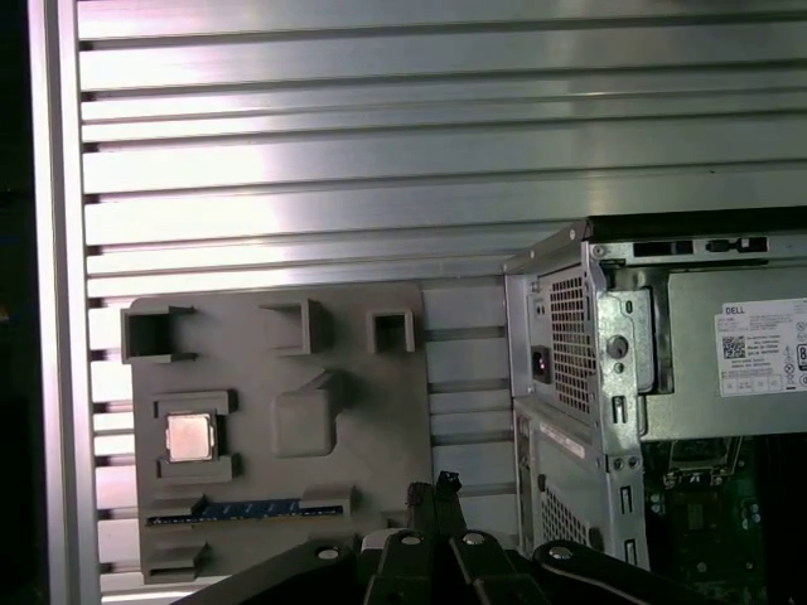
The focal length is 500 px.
How far should the jaws open to grab the cpu? Answer in a sentence.
The real-world width of the cpu is close to 1.4 inches.
How long would a straight line from the memory stick at [241, 511] to the cpu at [191, 436] be? Answer in a sentence.
The memory stick and the cpu sit about 2.5 inches from each other.
Compute the depth of the cpu in camera coordinates. Answer in a sentence.
The cpu sits 14.1 inches from the camera.
